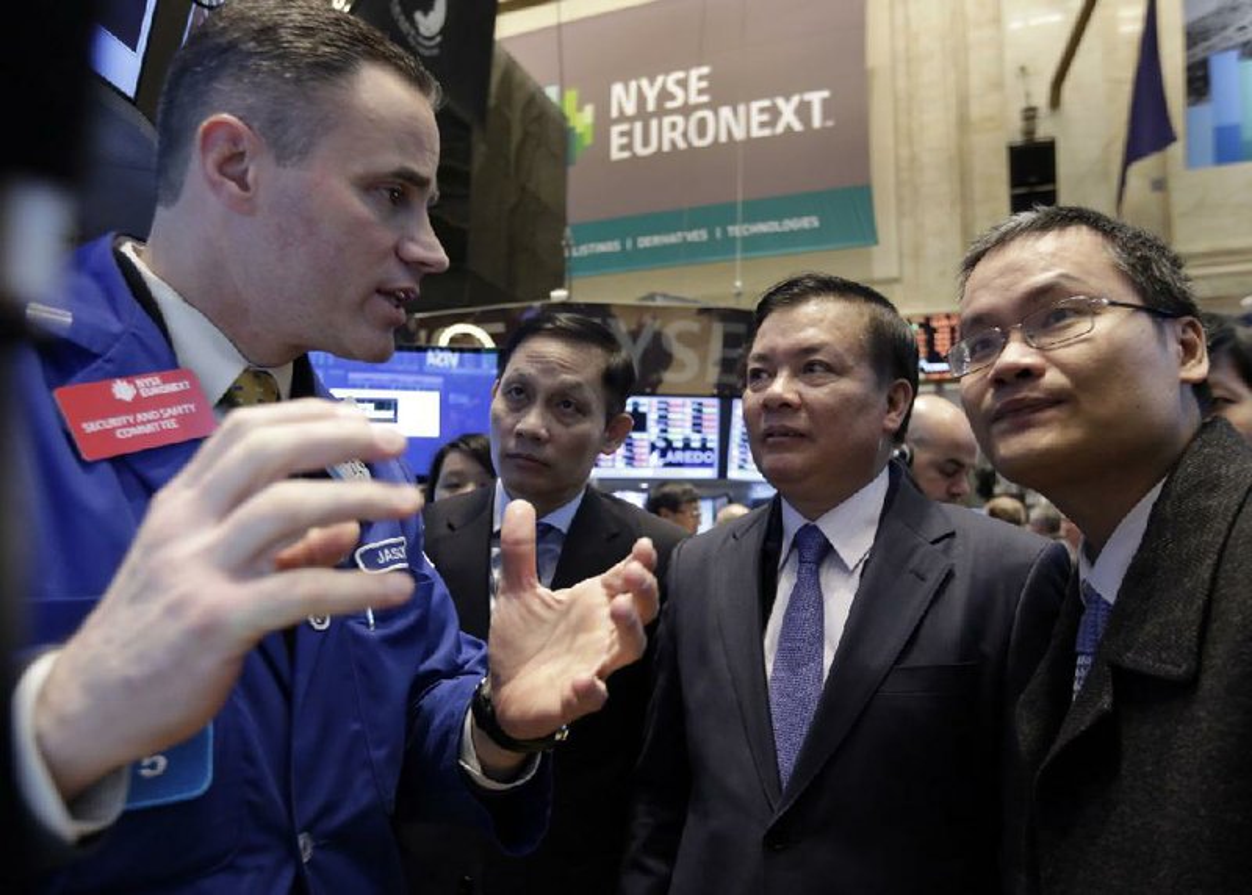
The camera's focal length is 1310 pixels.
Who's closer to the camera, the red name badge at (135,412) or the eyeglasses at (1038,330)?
The red name badge.
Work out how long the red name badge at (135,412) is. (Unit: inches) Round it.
3 inches.
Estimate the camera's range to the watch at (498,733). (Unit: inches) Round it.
32 inches.
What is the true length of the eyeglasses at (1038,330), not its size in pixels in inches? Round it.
7 inches.
